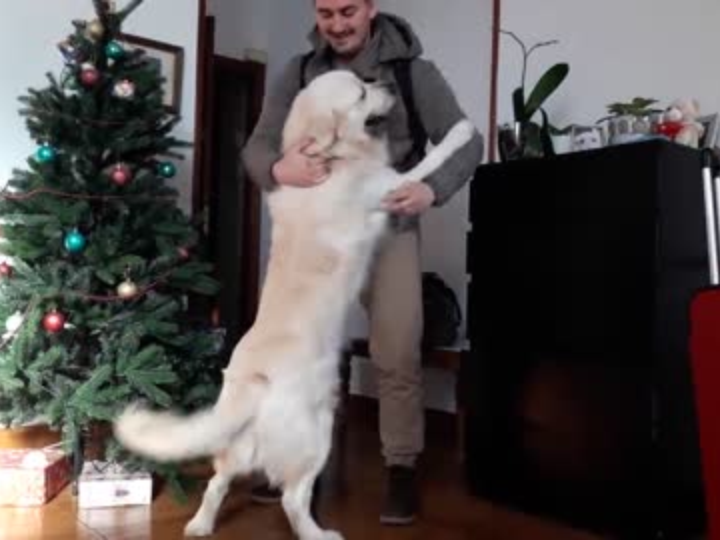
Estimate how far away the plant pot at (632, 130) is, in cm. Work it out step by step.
Opposite edges: (606, 131), (651, 126)
Actual size ≈ 12.4 cm
Apparent size = √((651 − 606)² + (131 − 126)²) = 45 px
Focal length ≈ 770 px
Distance = focal length × actual size / apparent size = 770 × 12.4 / 45 = 212.2 cm
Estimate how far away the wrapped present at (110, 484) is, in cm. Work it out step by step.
Opposite edges: (77, 484), (153, 484)
Actual size ≈ 19.4 cm
Apparent size = 153 − 77 = 76 px
Distance = focal length × actual size / apparent size = 770 × 19.4 / 76 = 196.6 cm
